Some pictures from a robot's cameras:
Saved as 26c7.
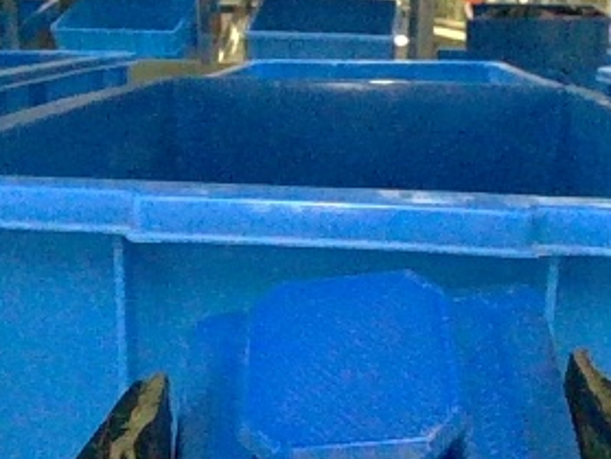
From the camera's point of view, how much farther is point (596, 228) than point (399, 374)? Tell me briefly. My estimate is 18.3cm.
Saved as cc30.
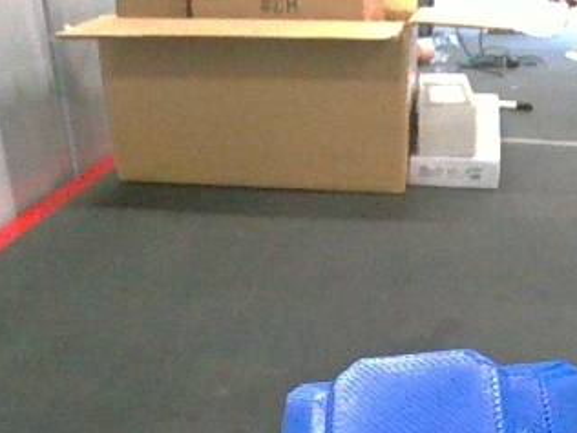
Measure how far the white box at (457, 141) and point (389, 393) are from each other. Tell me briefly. About 109.0cm apart.
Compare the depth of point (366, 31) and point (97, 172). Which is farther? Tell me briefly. Point (97, 172) lies farther out.
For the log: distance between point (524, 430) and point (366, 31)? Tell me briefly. approx 92.3cm
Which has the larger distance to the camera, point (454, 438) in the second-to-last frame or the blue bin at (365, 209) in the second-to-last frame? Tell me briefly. The blue bin at (365, 209) in the second-to-last frame, it's more distant.
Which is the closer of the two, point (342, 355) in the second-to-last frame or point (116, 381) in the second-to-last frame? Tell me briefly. Closer: point (342, 355) in the second-to-last frame
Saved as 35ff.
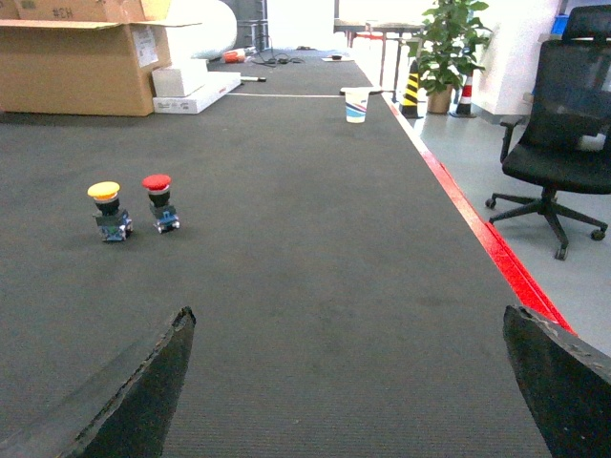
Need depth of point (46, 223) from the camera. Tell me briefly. Close to 57.8cm.
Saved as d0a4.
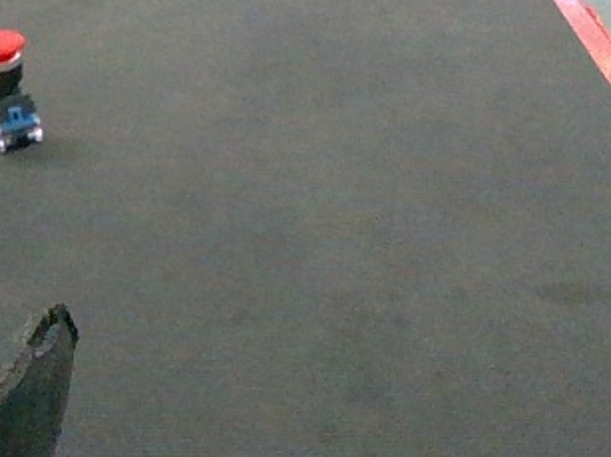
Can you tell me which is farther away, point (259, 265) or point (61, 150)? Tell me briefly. Point (61, 150), by depth.
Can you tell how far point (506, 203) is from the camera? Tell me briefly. Maybe 51.5cm.
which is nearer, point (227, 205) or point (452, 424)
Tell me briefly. Point (452, 424).
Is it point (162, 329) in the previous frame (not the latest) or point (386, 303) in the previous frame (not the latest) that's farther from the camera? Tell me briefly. Point (386, 303) in the previous frame (not the latest).
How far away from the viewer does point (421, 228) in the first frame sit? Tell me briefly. Its depth is about 26.2cm.
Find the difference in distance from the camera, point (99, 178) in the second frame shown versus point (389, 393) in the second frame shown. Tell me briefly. By about 116.5cm.
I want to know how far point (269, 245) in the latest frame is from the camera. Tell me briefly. The camera is 47.4cm from point (269, 245) in the latest frame.
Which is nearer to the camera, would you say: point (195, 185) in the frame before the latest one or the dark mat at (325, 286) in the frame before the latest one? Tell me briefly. The dark mat at (325, 286) in the frame before the latest one sits closer.
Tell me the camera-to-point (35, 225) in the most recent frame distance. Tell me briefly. About 48.9cm.
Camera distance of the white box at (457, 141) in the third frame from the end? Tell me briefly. Around 113.7cm.
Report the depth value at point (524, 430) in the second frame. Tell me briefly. It's about 8.7cm away.
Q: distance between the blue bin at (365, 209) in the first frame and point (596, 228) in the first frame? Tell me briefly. It comes to 6.7cm.
